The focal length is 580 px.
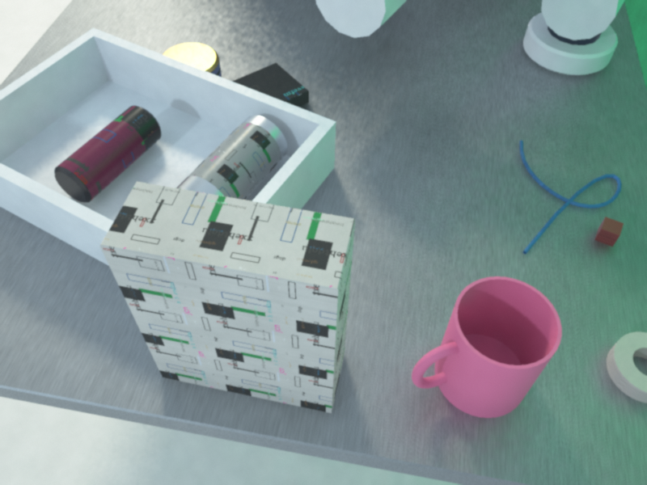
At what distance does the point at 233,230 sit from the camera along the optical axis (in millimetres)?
408

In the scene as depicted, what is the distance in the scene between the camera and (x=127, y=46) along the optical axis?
0.772 metres

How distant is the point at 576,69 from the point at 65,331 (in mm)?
765

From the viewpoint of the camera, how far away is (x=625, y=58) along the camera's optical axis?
0.894 m

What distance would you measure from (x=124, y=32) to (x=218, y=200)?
2.060ft

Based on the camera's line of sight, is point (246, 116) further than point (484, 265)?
Yes

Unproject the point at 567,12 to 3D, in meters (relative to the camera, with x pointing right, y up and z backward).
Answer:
(0.338, 0.319, -0.810)

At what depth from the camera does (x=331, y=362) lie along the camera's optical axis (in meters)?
0.462

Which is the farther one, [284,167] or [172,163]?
[172,163]

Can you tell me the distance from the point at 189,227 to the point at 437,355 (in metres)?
0.228

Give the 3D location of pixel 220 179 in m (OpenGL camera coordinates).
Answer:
(-0.113, 0.068, -0.638)

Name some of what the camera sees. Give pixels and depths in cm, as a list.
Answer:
- block (609, 231): 65.6 cm
- mug (501, 335): 58.0 cm
- box (236, 291): 40.8 cm

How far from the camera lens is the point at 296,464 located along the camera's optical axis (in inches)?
45.97

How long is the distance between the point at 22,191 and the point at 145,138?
0.158m

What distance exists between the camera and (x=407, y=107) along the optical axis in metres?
0.817

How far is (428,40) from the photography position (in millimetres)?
918

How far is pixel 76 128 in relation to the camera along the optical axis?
77.8 centimetres

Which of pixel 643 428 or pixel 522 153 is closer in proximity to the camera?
pixel 643 428
